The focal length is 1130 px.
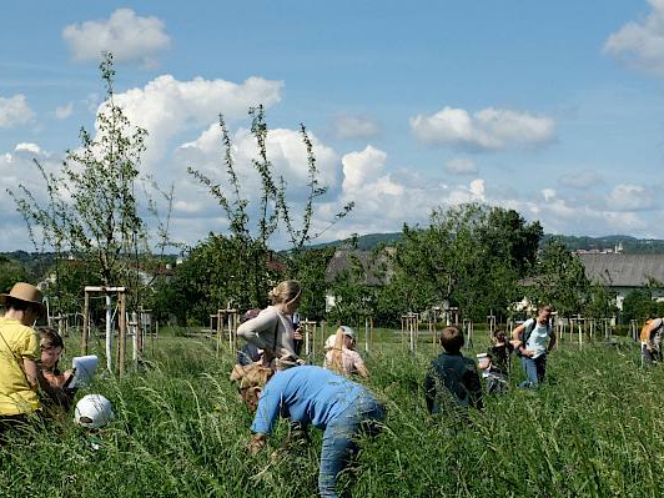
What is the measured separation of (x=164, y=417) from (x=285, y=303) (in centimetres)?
101

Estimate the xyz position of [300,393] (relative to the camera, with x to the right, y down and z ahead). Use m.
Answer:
(-0.16, 0.71, 5.56)

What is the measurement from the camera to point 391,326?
125ft

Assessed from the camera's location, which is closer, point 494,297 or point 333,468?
point 333,468

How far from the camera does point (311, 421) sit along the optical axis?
5622 mm

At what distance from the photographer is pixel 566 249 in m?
39.1

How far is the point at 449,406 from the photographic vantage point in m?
5.84

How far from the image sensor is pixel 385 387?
8.94 metres

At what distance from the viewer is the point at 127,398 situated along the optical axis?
7.69 metres

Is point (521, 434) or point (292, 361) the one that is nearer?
point (521, 434)

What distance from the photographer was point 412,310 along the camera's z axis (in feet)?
118

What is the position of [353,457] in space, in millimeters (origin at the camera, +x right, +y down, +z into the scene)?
(107, 1019, 5515)

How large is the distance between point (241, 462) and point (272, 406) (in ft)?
1.41

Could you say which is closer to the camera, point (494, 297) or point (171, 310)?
point (494, 297)

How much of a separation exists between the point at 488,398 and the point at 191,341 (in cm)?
347

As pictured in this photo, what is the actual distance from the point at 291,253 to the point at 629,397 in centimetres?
1015

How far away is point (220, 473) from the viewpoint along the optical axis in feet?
16.4

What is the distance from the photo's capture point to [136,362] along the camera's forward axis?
9863 millimetres

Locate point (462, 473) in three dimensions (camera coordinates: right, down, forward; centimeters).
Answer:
(58, 100, 501)

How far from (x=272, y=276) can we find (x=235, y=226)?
936mm

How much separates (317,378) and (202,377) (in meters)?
2.42

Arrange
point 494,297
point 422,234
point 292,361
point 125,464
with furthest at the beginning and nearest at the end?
point 422,234 > point 494,297 > point 292,361 > point 125,464

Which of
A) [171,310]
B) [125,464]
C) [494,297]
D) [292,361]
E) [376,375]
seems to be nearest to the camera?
[125,464]
